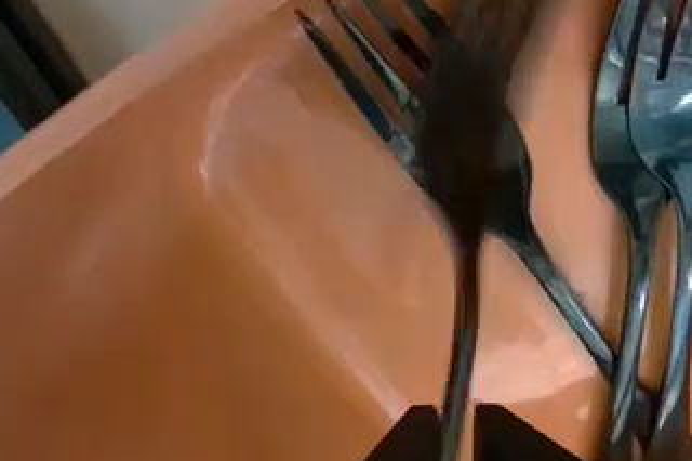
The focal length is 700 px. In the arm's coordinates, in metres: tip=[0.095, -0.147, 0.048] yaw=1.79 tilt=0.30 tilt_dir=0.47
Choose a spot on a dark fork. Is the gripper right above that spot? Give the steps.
Dark fork: at (450, 195)
Spot straight below the gripper: (411, 234)
Gap right in the picture ≈ 0.008 m
Gap up in the picture ≈ 0.009 m
Picture right, in the arm's axes = (cos(yaw), sin(yaw)) = (cos(1.79), sin(1.79)) = (-0.217, 0.976)
Picture up, in the arm's axes = (-sin(yaw), cos(yaw)) = (-0.976, -0.217)
Move = gap right · picture right + gap up · picture up = 0.008 · (-0.217, 0.976) + 0.009 · (-0.976, -0.217) = (-0.011, 0.006) m
Goal = tip + move = (0.095, -0.147) + (-0.011, 0.006) = (0.084, -0.141) m
Length of the move = √((-0.011)² + 0.006²) = 0.013 m
Lined up (within 0.02 m)? 0.013 < 0.02, so yes
